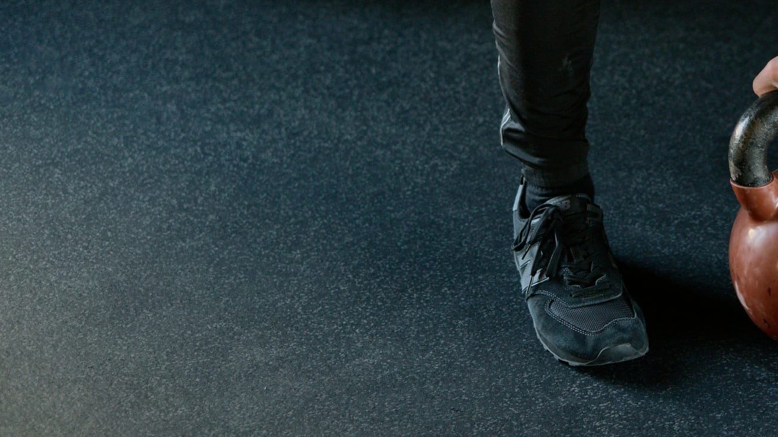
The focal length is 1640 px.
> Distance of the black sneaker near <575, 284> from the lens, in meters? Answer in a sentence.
The distance from the camera to the black sneaker near <575, 284> is 1.898 meters.
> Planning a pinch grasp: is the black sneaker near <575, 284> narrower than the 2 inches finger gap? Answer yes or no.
no
